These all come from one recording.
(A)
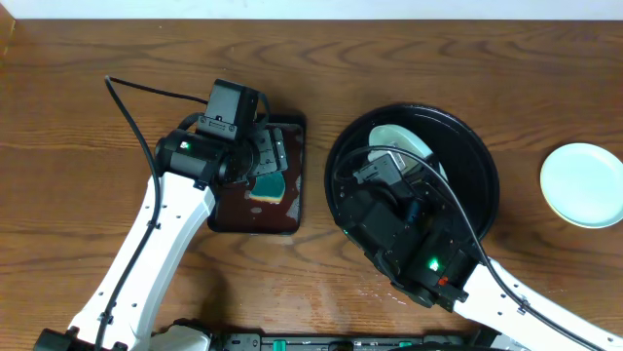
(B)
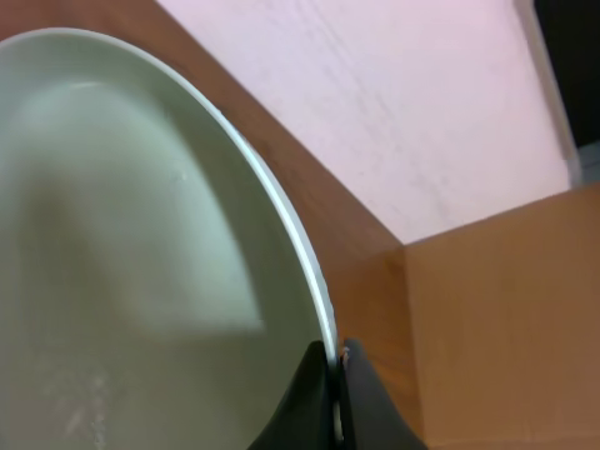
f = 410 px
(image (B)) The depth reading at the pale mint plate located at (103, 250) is 13.3 centimeters.
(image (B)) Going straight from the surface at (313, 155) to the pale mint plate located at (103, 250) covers 60.3 centimeters.
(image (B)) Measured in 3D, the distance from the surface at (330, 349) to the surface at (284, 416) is 2.7 centimeters.
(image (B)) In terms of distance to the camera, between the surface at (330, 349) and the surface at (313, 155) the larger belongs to the surface at (313, 155).
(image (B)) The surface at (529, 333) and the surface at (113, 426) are 71.8 centimeters apart.
